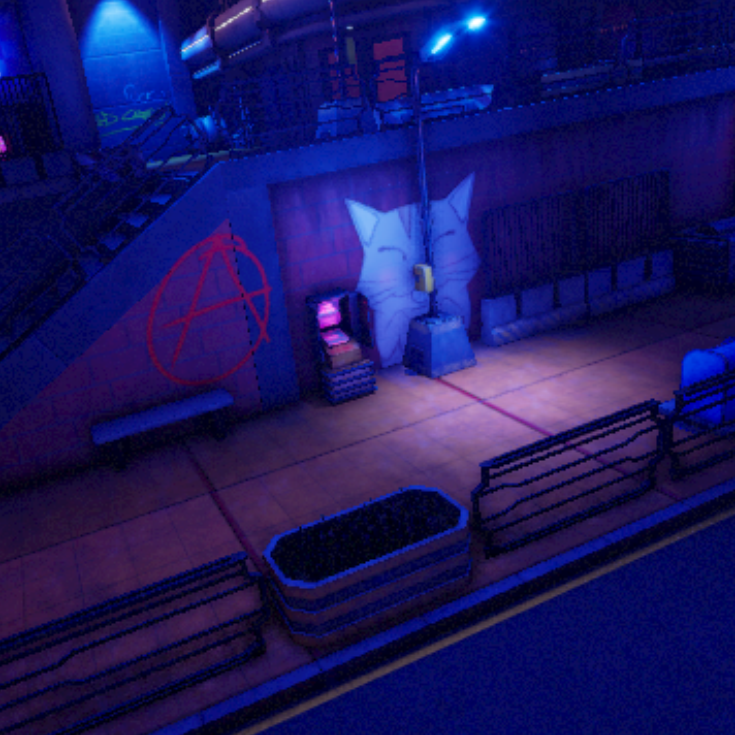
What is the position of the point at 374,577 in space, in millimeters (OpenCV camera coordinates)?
(18, 2141, 6925)

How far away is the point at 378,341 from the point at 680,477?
241 inches

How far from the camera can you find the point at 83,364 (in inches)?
419

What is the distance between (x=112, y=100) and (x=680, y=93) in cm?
2159

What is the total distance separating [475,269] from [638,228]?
4545 mm

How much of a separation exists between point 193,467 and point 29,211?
8.81 metres

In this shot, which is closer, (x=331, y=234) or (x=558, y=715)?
(x=558, y=715)

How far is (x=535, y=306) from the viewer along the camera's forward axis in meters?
14.8

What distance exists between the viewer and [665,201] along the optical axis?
15986mm

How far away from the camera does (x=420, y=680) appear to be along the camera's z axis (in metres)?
6.77

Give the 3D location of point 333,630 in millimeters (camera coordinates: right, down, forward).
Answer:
(-399, 2682, 6840)

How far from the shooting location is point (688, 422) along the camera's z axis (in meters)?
10.7

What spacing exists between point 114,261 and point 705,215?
14.2 meters

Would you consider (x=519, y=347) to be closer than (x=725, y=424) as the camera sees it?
No

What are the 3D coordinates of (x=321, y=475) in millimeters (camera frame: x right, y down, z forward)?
(-781, 1649, 10167)

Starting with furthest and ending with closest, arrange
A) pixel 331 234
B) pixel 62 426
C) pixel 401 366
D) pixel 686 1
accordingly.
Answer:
pixel 686 1
pixel 401 366
pixel 331 234
pixel 62 426

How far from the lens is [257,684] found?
6537mm

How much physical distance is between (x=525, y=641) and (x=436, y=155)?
9.22m

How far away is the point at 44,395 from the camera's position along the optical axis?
34.3ft

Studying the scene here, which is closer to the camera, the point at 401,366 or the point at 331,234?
the point at 331,234

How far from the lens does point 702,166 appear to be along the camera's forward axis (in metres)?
16.9

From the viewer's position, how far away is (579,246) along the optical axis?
15026 millimetres

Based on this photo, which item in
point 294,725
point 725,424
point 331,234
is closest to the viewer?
point 294,725
